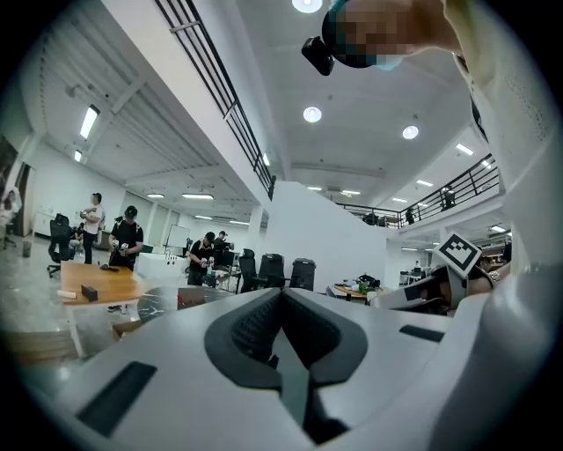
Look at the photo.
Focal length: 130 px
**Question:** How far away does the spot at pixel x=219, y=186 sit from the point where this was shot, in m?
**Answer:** 3.366 m, roughly.

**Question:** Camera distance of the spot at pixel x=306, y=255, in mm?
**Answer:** Approximately 4013 mm.

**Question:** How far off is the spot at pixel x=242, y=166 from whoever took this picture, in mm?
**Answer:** Estimated at 2407 mm.

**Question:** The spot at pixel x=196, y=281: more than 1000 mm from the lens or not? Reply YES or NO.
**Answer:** YES.

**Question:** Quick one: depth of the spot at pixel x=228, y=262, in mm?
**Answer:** The camera is 3785 mm from the spot at pixel x=228, y=262.

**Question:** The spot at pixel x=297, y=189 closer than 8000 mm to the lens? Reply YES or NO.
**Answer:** YES.

